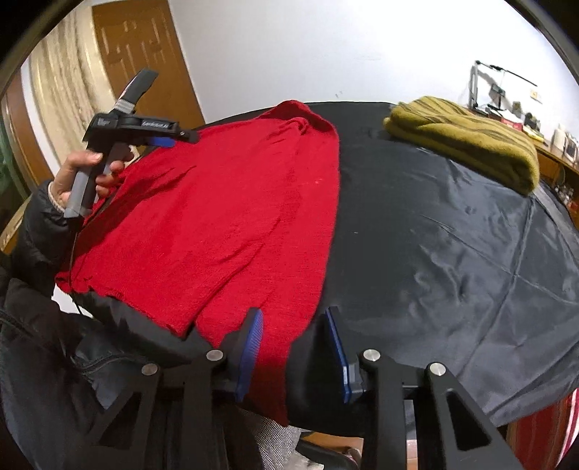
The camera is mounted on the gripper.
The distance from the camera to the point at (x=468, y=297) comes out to 10.8 cm.
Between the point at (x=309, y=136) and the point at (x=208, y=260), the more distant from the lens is the point at (x=309, y=136).
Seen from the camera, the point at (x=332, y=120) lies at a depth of 37.9 cm.
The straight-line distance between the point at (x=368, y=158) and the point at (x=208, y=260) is 21.5 cm.
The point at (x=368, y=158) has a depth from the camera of 24.4 cm.
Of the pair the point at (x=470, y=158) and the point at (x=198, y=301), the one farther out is the point at (x=470, y=158).
